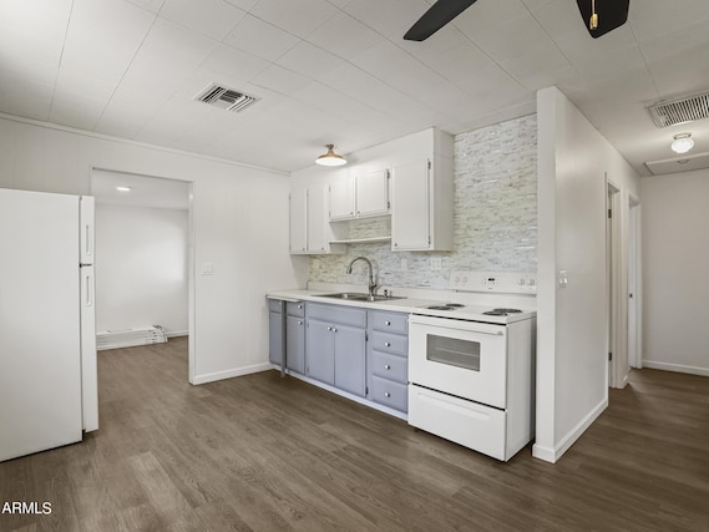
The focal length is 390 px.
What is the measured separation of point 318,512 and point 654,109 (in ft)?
11.4

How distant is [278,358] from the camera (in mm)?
4537

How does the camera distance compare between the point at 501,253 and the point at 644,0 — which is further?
the point at 501,253

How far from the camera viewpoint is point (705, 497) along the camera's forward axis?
6.88 ft

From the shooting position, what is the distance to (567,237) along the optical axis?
2.63 metres

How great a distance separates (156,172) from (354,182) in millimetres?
1980

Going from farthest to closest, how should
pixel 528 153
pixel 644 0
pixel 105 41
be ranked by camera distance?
pixel 528 153
pixel 105 41
pixel 644 0

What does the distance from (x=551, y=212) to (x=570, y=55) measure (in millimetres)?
902

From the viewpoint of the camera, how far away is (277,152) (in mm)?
4074

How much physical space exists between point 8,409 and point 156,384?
1.64 m

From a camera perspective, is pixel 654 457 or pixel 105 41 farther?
pixel 654 457

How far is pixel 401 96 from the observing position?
106 inches

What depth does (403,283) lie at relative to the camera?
154 inches

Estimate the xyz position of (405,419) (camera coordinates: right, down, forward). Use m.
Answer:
(0.42, 1.25, 3.14)

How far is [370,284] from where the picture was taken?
159 inches

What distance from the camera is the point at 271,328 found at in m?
4.68

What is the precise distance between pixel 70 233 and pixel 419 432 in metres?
2.95

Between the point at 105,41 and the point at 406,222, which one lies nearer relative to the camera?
the point at 105,41

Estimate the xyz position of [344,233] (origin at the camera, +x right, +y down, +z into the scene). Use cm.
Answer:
(-11, -38, 450)

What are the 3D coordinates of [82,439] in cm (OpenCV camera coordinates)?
(-198, 127, 287)

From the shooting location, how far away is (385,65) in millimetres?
2283

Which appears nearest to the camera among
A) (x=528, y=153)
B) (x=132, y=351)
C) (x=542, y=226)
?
(x=542, y=226)

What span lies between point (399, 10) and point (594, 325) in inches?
110
